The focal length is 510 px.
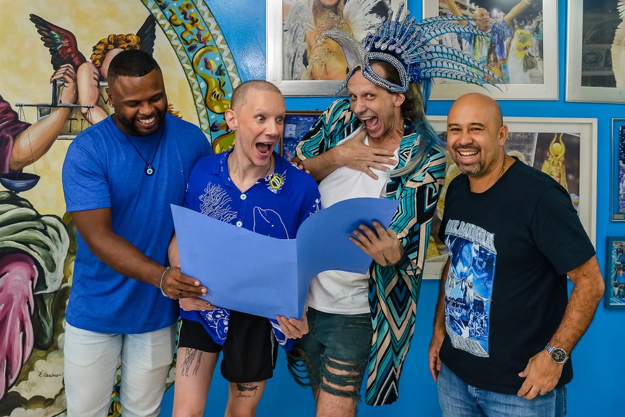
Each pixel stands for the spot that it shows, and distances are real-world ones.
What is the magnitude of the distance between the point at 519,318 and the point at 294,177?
3.08 feet

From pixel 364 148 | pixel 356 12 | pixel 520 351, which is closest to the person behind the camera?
pixel 520 351

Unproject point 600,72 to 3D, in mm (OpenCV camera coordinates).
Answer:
(1684, -797, 2998)

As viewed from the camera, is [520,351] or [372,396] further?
[372,396]

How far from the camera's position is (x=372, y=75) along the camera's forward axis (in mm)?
2059

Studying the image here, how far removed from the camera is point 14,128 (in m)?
2.84

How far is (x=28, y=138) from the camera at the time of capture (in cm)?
285

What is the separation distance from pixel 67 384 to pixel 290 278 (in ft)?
3.81

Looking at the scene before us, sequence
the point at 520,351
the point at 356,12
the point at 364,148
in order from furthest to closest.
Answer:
the point at 356,12
the point at 364,148
the point at 520,351

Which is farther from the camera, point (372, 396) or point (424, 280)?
point (424, 280)

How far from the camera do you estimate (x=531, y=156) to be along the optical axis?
9.84 ft

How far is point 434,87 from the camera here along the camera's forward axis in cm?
291

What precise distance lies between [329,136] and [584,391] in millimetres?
2295

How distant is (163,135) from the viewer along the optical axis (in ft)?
6.69

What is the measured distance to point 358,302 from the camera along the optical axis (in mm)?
2092

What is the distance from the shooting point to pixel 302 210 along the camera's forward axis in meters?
1.94

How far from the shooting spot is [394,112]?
2.14m

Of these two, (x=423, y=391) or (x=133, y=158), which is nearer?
(x=133, y=158)

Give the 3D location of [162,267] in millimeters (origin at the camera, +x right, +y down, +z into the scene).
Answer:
(-529, 210, 1813)

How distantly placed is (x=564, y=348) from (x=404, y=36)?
52.0 inches

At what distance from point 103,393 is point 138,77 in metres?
1.29

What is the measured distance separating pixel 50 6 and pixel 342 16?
5.27ft

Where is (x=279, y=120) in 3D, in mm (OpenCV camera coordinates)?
(-122, -327, 1905)
